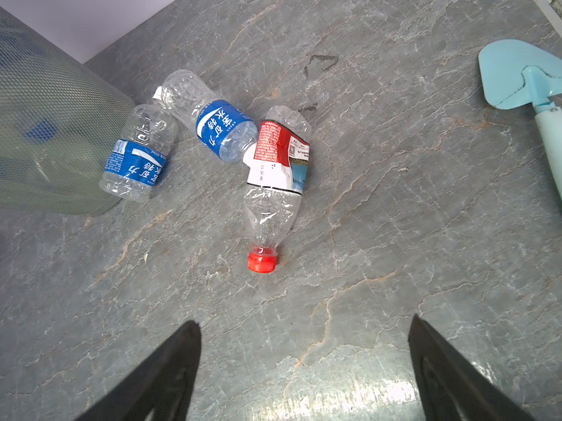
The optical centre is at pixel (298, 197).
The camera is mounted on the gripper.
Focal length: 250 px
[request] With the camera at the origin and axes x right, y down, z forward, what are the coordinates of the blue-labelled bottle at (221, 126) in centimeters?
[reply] (-9.9, -7.5, 29.5)
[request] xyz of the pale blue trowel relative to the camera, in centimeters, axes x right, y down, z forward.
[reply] (20.2, -10.2, 22.6)
